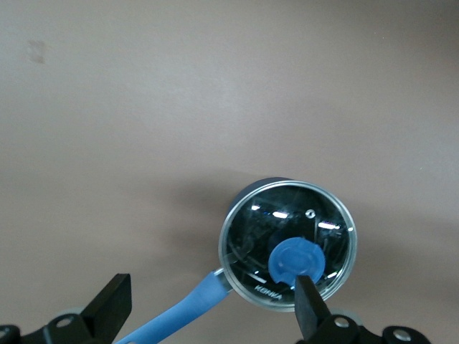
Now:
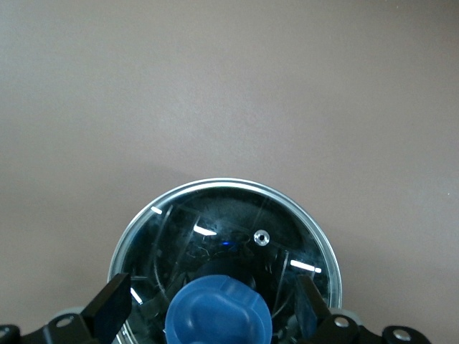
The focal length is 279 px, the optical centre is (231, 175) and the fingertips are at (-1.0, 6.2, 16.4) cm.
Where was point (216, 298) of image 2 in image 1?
[293, 249]
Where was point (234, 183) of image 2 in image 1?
[291, 183]
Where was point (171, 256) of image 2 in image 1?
[255, 230]
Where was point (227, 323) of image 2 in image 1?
[299, 261]
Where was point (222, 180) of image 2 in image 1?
[283, 181]
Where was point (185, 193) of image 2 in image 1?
[260, 192]
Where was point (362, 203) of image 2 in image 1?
[363, 180]
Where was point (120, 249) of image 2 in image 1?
[225, 229]
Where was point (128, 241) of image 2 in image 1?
[229, 223]
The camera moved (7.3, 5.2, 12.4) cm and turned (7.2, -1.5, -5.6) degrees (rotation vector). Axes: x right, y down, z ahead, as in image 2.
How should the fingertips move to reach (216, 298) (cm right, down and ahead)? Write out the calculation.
In image 1: (293, 249)
Lens distortion: small
Corrected for the turn = (293, 249) rotated by (-7.2, 1.5, 5.6) degrees = (294, 295)
Disparity in x = 294 − 216 = 78 px
Pixels from centre = 294 − 231 = 63 px
Depth = (focal length × move right − pixels from centre × move ahead) ÷ disparity = (279 × 7.3 − 63 × 12.4) ÷ 78 = (2036.7 − 781.2) ÷ 78 = 1255.5 ÷ 78 = 16.1 cm
Right of the camera = (x − centre x) × depth ÷ focal length = (216 − 231) × 16.1 ÷ 279 = -0.9 cm
Down from the camera = (y − centre y) × depth ÷ focal length = (298 − 175) × 16.1 ÷ 279 = 7.1 cm
Offset = (right, down, depth) − fingertips = (-0.9, 7.1, 16.1) − (-1.0, 6.2, 16.4) = (0.1, 0.9, -0.3) cm
Between the fingers? yes
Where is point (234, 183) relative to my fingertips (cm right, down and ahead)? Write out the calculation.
In image 1: (291, 183)
Lens distortion: small
Corrected for the turn = (291, 183) rotated by (-7.2, 1.5, 5.6) degrees = (297, 225)
Disparity in x = 297 − 234 = 63 px
Pixels from centre = 297 − 231 = 66 px
Depth = (focal length × move right − pixels from centre × move ahead) ÷ disparity = (279 × 7.3 − 66 × 12.4) ÷ 63 = (2036.7 − 818.4) ÷ 63 = 1218.3 ÷ 63 = 19.3 cm
Right of the camera = (x − centre x) × depth ÷ focal length = (234 − 231) × 19.3 ÷ 279 = 0.2 cm
Down from the camera = (y − centre y) × depth ÷ focal length = (183 − 175) × 19.3 ÷ 279 = 0.6 cm
Offset = (right, down, depth) − fingertips = (0.2, 0.6, 19.3) − (-1.0, 6.2, 16.4) = (1.2, -5.6, 2.9) cm
Between the fingers? no
